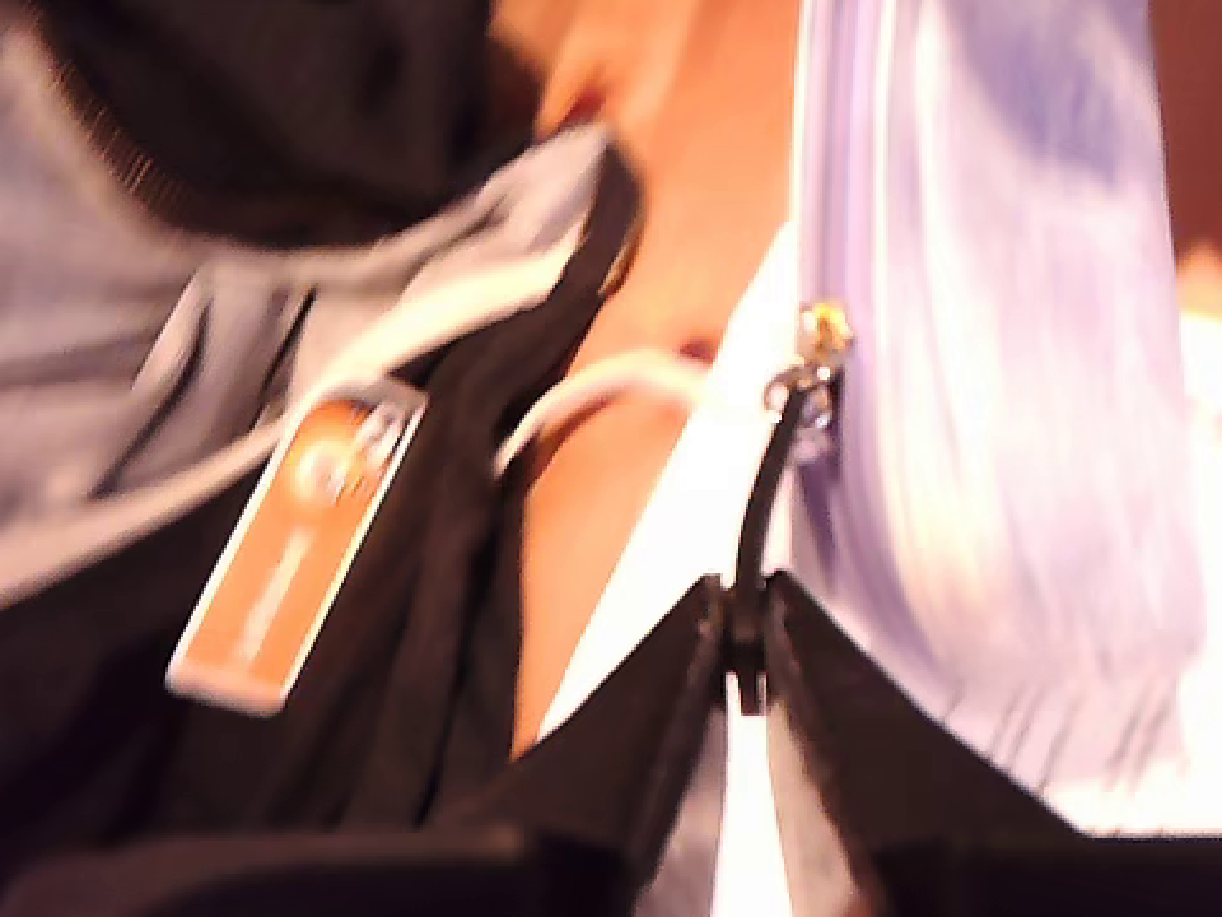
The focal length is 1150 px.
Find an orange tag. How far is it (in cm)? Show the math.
Location: (294, 546)
Opposite edges: (217, 703), (371, 382)
Apparent size = √((371 - 217)² + (703 - 382)²) = 356 px
Real size ≈ 10.3 cm
Distance from the camera = focal length · real size / apparent size = 1150 · 10.3 / 356 = 33.3 cm
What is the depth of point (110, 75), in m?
0.338
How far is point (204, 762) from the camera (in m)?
0.340
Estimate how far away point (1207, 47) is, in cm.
30.6
